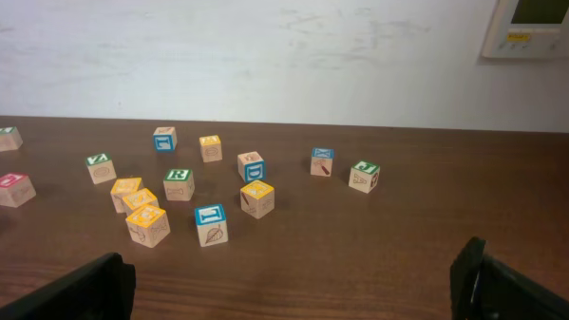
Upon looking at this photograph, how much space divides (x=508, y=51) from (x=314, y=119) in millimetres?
348

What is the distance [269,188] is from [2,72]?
24.38 inches

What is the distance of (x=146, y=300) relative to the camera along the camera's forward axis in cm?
27.2

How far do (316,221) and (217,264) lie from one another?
126 mm

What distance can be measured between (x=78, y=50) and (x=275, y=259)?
548 millimetres

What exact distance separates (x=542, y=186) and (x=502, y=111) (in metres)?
0.206

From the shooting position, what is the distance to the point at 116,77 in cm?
59.0

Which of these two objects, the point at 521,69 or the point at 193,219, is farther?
the point at 521,69

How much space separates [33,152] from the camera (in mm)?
502

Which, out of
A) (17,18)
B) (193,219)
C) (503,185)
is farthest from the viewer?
(17,18)

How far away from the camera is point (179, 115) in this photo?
0.626m

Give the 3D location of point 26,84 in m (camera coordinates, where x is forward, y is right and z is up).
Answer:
(0.601, -0.521, 0.153)

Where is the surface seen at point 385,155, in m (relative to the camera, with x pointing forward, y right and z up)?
(0.516, 0.167, 0.008)

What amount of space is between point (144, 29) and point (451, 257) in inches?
23.04

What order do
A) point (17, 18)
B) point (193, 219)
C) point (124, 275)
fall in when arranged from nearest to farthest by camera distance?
1. point (124, 275)
2. point (193, 219)
3. point (17, 18)

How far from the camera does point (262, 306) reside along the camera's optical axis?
0.270 m

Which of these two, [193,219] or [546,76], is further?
[546,76]

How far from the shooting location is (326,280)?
29.5 centimetres

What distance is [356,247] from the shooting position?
1.099ft

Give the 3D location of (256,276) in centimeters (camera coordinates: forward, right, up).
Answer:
(29.8, -2.8, -11.3)

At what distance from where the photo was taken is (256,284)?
29.0cm

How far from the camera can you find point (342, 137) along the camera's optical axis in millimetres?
577

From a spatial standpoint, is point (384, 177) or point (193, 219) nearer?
point (193, 219)
